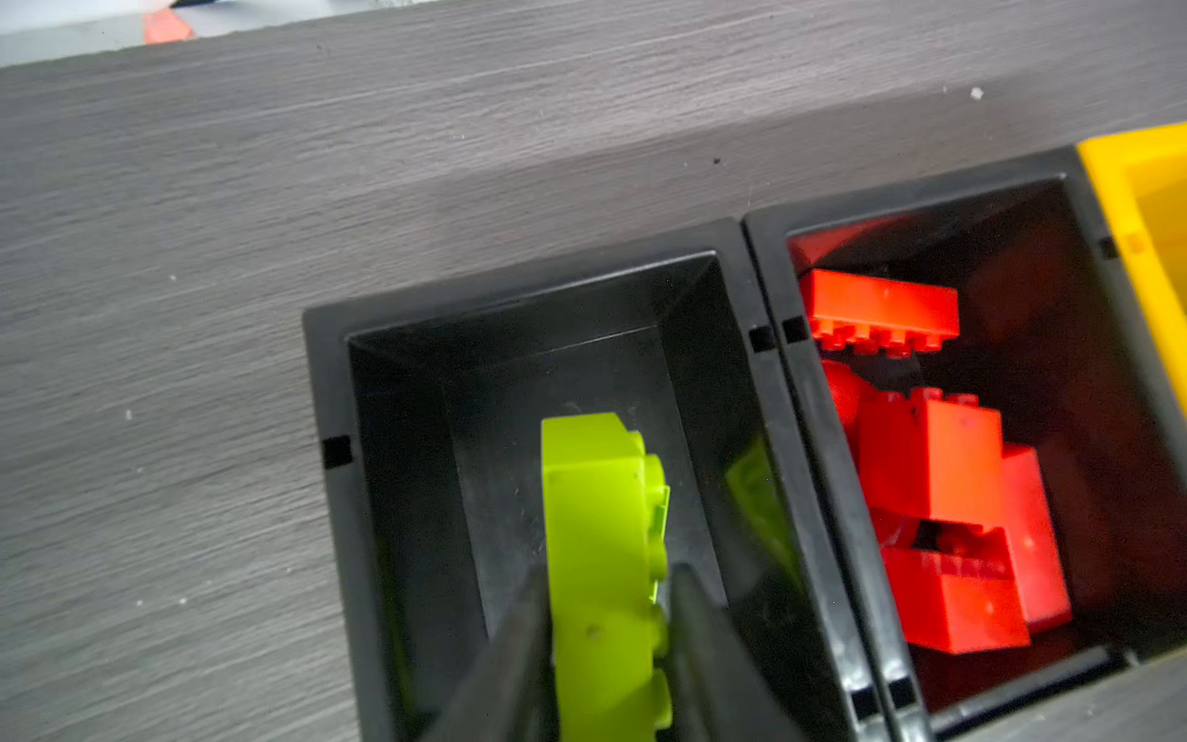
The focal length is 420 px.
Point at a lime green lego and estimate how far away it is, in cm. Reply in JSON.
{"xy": [608, 490], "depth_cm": 7.4}
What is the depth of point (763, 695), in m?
0.063
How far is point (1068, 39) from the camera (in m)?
0.251
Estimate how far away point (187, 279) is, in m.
0.180
